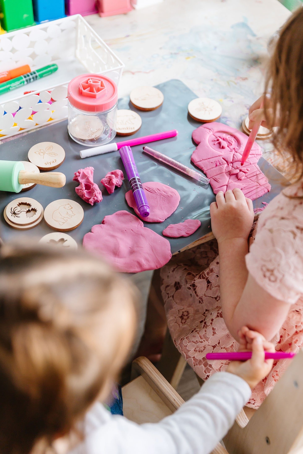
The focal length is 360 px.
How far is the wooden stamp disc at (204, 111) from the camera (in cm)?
82.2
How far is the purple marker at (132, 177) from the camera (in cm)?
67.3
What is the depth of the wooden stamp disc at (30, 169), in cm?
66.4
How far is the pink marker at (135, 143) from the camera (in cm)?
73.5
